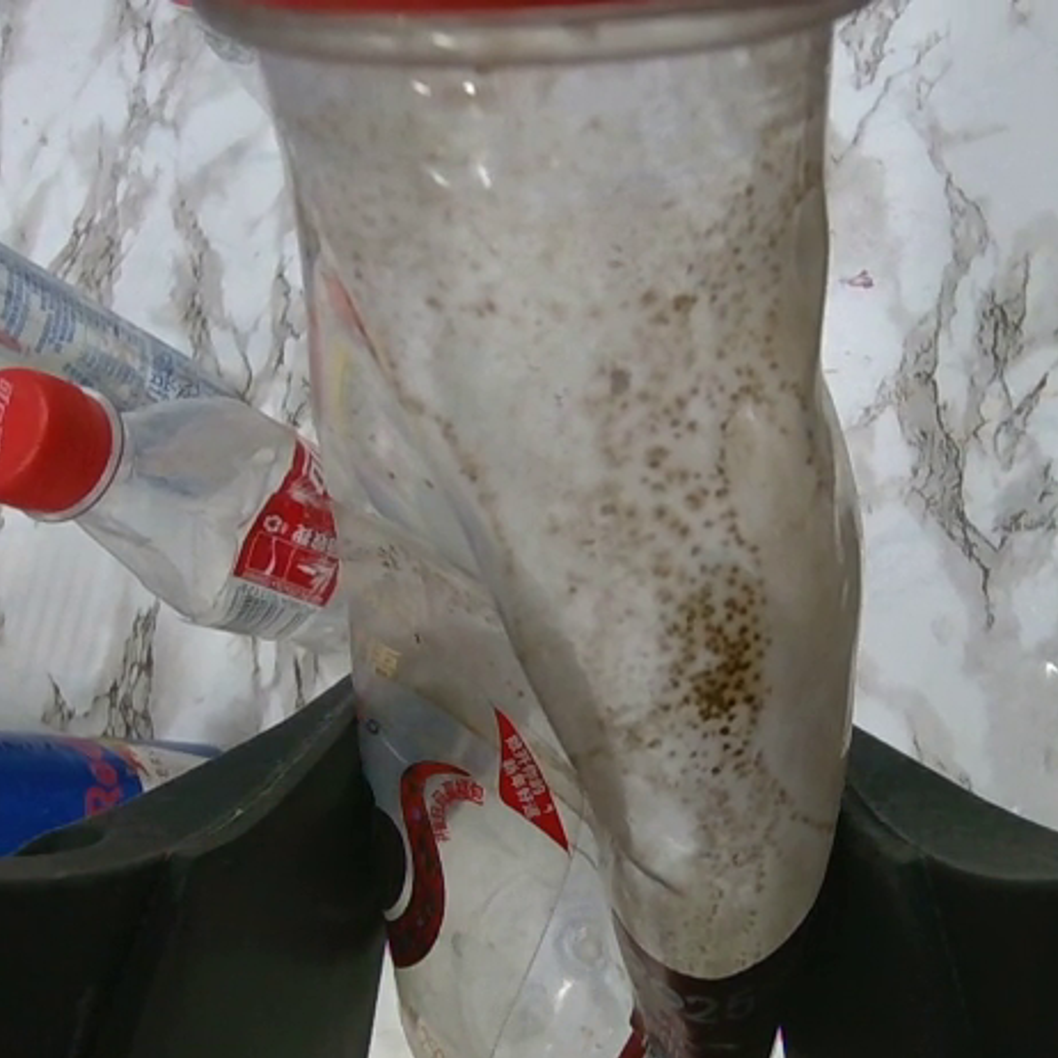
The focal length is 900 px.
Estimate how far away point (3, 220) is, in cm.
44.9
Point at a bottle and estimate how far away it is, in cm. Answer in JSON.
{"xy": [204, 493], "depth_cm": 22.6}
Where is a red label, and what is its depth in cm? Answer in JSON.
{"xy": [289, 548], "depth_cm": 24.8}
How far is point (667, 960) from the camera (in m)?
0.076
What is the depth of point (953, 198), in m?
0.310
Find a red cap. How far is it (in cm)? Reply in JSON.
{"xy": [30, 440], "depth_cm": 18.6}
